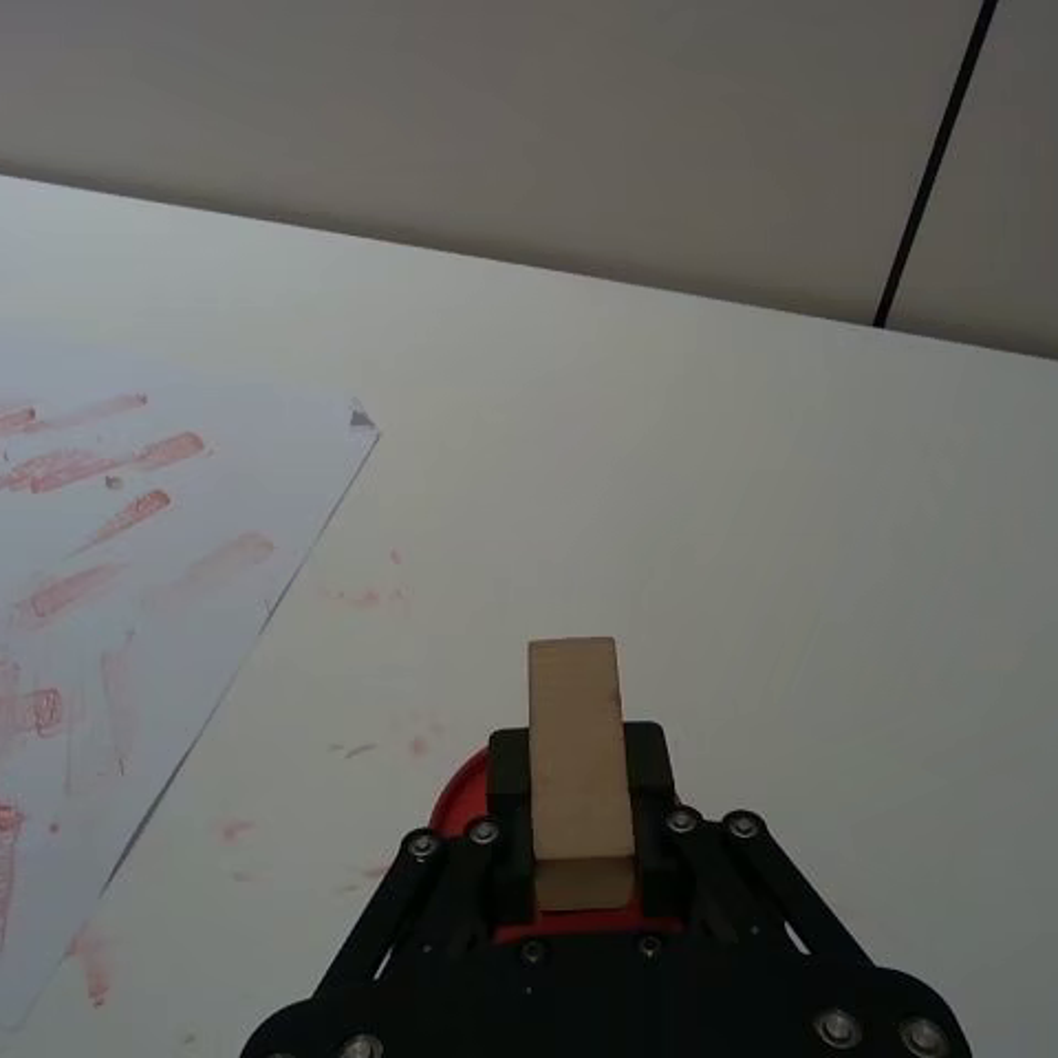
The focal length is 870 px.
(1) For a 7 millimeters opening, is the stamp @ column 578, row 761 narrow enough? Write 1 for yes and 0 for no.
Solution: 0
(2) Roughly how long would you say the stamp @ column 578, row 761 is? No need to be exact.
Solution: About 49 millimeters
